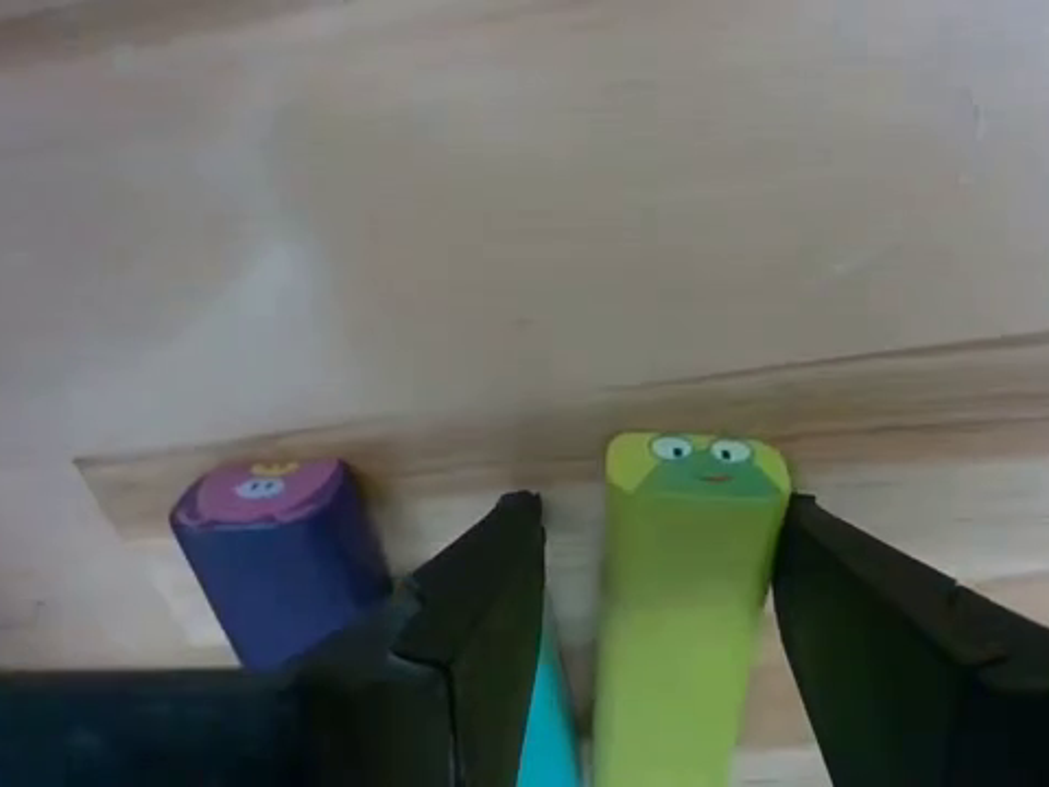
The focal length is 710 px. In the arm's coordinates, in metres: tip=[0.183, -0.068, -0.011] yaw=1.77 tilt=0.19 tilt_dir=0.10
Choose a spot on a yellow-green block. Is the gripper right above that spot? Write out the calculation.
Yellow-green block: at (687, 556)
Going straight down, the gripper lands at: (659, 523)
Gap right in the picture ≈ 0.003 m
Gap up in the picture ≈ 0.005 m (measured in the arm's xy plane; from this camera angle, the point appears below the landing spot)
Picture right, in the arm's axes = (cos(yaw), sin(yaw)) = (cos(1.77), sin(1.77)) = (-0.198, 0.980)
Picture up, in the arm's axes = (-sin(yaw), cos(yaw)) = (-0.980, -0.198)
Move = gap right × picture right + gap up × picture up = 0.003 × (-0.198, 0.980) + 0.005 × (-0.980, -0.198) = (-0.005, 0.002) m
Goal = tip + move = (0.183, -0.068) + (-0.005, 0.002) = (0.178, -0.066) m
Length of the move = √((-0.005)² + 0.002²) = 0.005 m
Lined up (within 0.02 m)? 0.005 < 0.02, so yes
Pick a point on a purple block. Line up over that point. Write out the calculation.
Purple block: at (280, 545)
Going straight down, the gripper lands at: (659, 523)
Gap right in the picture ≈ -0.055 m
Gap up in the picture ≈ 0.003 m
Picture right, in the arm's axes = (cos(yaw), sin(yaw)) = (cos(1.77), sin(1.77)) = (-0.198, 0.980)
Picture up, in the arm's axes = (-sin(yaw), cos(yaw)) = (-0.980, -0.198)
Move = gap right × picture right + gap up × picture up = -0.055 × (-0.198, 0.980) + 0.003 × (-0.980, -0.198) = (0.008, -0.054) m
Goal = tip + move = (0.183, -0.068) + (0.008, -0.054) = (0.191, -0.122) m
Length of the move = √(0.008² + (-0.054)²) = 0.055 m
Lined up already (within 0.02 m)? 0.055 ≥ 0.02, so no
